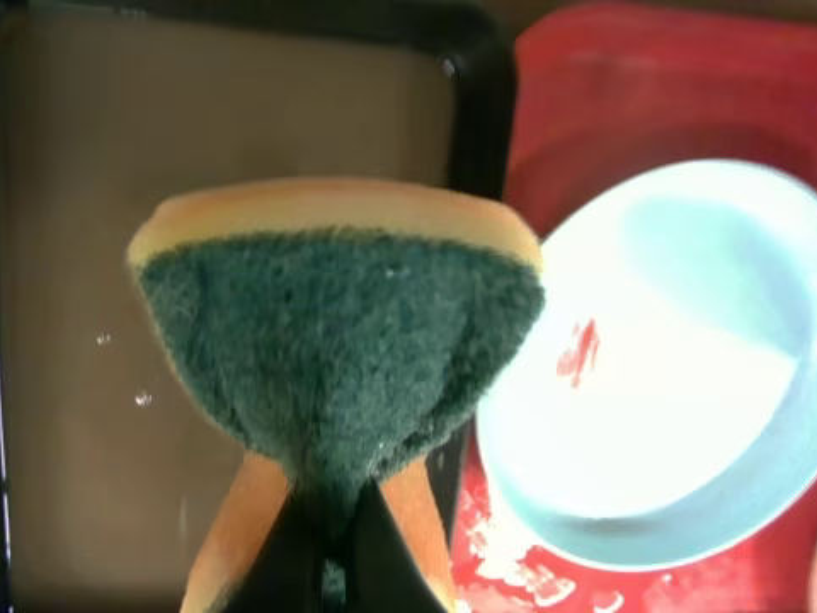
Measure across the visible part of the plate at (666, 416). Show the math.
Real size: about 19.1 cm
Opposite edges: (603, 567), (765, 166)
Size in pixels = sqrt((765 - 603)^2 + (567 - 166)^2) = 432 px
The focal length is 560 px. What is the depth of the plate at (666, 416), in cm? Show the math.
Distance from the camera = focal length * real size / size in pixels = 560 * 19.1 / 432 = 24.8 cm
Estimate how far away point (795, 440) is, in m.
0.266
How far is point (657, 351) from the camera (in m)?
0.254
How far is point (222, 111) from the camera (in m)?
0.206
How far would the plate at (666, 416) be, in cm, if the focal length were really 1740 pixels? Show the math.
Distance from the camera = focal length * real size / size in pixels = 1740 * 19.1 / 432 = 76.9 cm
